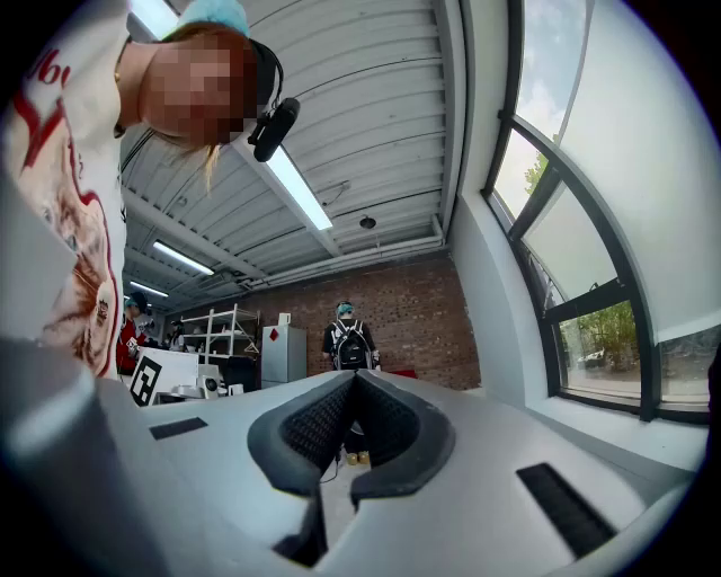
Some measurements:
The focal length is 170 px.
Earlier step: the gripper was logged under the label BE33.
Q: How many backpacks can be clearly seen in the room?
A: One backpack can be clearly seen.
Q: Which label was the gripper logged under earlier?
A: The gripper was logged under the label BE33.
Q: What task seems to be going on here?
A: Unclear; perhaps handling or setting up a gripper
Q: From this vantage point, how far off is the brick wall @ (428, 321) (m)?
A: 2.44 metres
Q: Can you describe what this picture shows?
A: A fisheye view past a dark-padded gripper shows an indoor workspace with a person leaning in at the upper left, someone wearing a backpack farther back, and large windows on the right.
